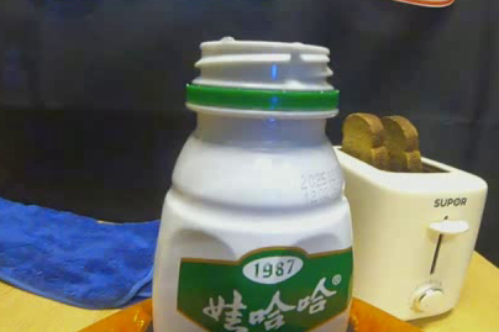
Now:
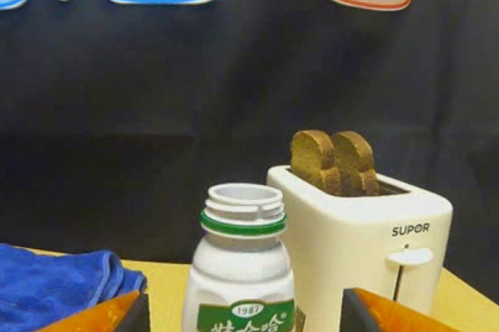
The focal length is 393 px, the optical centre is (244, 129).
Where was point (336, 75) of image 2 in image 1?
[385, 65]
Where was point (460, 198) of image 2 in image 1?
[495, 179]
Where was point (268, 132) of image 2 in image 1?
hidden
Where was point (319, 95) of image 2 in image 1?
[369, 83]
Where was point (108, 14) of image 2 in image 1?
[175, 1]
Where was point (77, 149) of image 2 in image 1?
[143, 126]
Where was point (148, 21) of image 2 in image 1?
[213, 9]
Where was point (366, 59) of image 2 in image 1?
[413, 51]
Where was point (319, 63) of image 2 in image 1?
[370, 53]
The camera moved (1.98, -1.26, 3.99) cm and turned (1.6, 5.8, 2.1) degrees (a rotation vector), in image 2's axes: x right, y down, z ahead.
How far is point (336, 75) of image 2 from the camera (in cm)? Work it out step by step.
Same point in image 1: (385, 65)
Lens distortion: too large to triangulate
Depth by eye ≈ 48.1 cm
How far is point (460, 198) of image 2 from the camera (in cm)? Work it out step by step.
Same point in image 1: (495, 179)
Lens distortion: too large to triangulate
Depth by eye ≈ 50.6 cm
